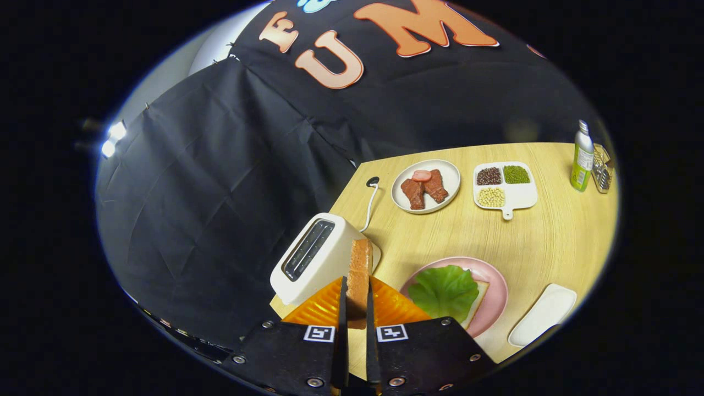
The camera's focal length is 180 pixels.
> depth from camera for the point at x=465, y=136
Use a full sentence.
In this image, the depth of the point at x=465, y=136 is roughly 56.3 centimetres.
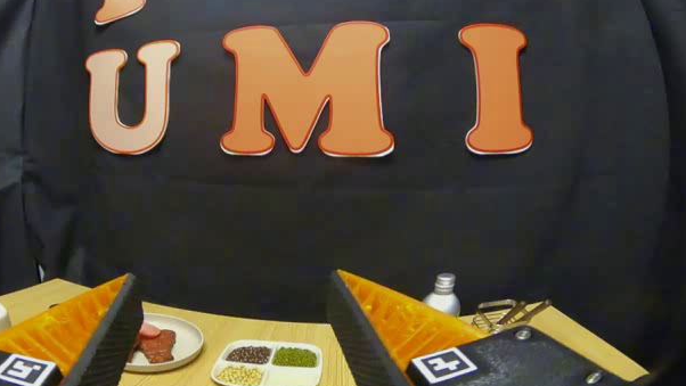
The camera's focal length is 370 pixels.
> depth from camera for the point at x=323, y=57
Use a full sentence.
In this image, the depth of the point at x=323, y=57 is roughly 79.1 centimetres.
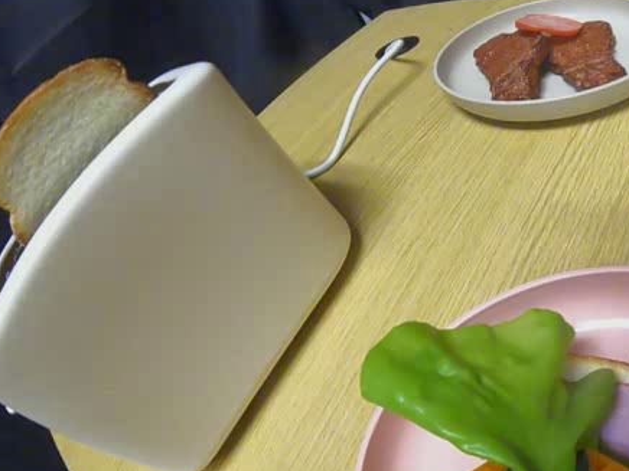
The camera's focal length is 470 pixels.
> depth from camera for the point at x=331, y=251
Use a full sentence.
In this image, the depth of the point at x=331, y=251 is roughly 29.2 centimetres.
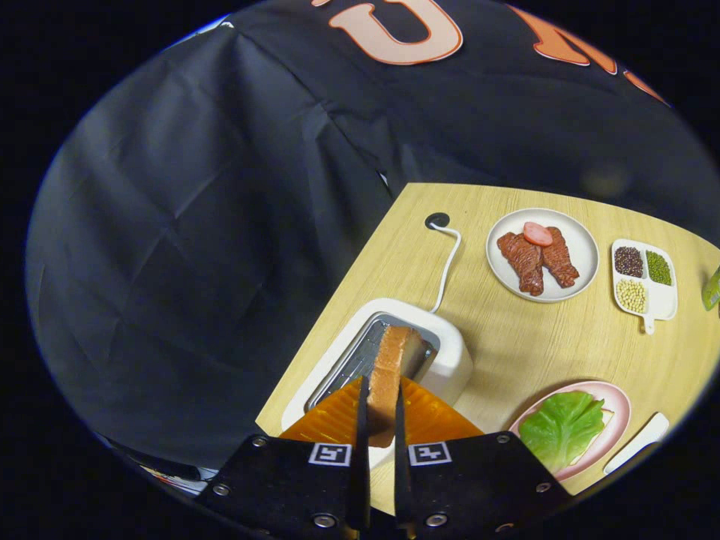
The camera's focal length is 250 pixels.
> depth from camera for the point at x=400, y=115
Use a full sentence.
In this image, the depth of the point at x=400, y=115 is roughly 65.9 centimetres.
